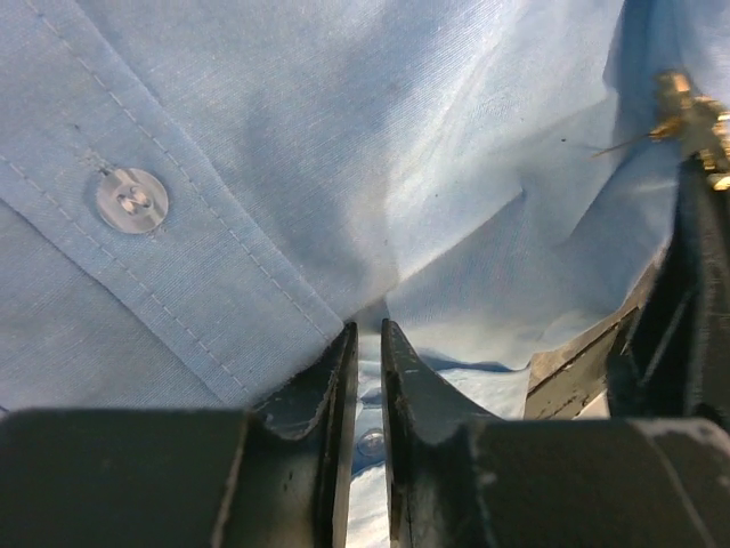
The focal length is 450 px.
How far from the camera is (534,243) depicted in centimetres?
17.1

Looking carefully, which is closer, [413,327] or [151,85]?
[151,85]

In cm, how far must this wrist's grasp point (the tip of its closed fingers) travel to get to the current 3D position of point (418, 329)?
2.0

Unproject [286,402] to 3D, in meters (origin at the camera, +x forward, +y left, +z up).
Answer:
(0.083, 0.016, -0.024)

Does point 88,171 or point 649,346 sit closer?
point 88,171

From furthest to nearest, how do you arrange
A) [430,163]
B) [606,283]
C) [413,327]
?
[606,283], [413,327], [430,163]

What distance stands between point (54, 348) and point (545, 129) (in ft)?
0.493

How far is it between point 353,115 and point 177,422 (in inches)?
3.29

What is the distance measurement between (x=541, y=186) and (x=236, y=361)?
12.1 cm

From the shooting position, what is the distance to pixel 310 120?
98 mm

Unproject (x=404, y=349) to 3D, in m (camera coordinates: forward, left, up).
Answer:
(0.117, -0.009, -0.019)

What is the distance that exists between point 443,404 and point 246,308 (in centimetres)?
5.2

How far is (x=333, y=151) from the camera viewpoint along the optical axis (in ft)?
0.340

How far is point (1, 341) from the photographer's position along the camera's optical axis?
8.3cm

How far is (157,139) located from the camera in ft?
0.274

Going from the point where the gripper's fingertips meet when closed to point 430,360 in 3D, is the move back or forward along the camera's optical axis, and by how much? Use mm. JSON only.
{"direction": "forward", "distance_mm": 25}

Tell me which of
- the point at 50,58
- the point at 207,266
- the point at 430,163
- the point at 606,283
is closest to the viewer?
the point at 50,58

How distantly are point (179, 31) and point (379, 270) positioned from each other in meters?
0.077

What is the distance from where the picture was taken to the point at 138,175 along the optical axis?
0.276 ft

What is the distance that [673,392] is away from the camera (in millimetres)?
152

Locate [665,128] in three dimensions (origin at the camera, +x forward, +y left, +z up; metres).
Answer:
(0.150, -0.100, 0.050)

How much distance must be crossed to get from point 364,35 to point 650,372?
150 mm

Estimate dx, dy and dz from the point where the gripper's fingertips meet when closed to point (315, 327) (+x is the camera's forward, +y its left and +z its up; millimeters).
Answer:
(-28, 14, 5)

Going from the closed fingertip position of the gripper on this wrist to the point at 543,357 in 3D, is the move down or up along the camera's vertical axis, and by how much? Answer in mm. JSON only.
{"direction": "down", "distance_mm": 36}

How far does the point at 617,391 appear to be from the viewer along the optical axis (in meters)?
0.174

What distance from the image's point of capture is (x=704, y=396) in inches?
4.87
